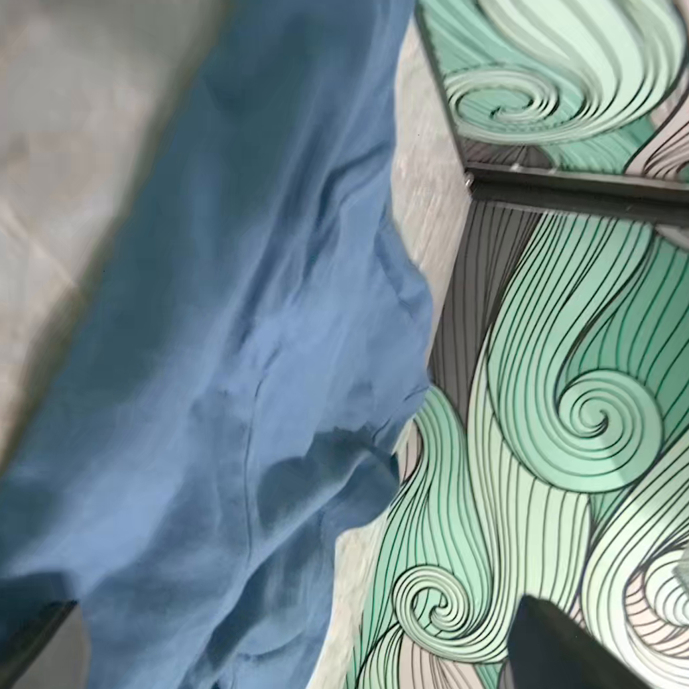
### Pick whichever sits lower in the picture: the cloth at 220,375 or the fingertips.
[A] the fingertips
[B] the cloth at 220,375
A

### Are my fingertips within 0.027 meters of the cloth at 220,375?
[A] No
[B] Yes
A

